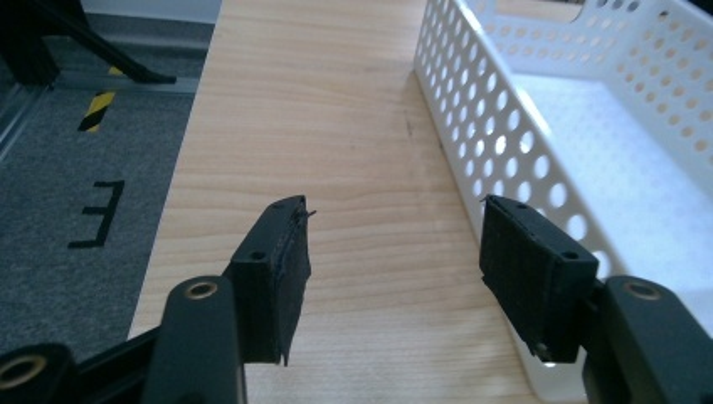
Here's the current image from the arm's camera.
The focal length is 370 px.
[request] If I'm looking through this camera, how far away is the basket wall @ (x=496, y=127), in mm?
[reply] About 183 mm.
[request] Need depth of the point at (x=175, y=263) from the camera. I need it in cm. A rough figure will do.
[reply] About 17 cm.
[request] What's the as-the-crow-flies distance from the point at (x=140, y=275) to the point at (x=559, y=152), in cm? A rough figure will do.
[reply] About 92 cm.
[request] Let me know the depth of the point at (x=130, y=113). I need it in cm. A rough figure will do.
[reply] About 115 cm.
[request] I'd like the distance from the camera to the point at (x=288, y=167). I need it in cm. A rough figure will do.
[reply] About 22 cm.
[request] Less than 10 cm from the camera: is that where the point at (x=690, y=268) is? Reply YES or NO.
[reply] NO.
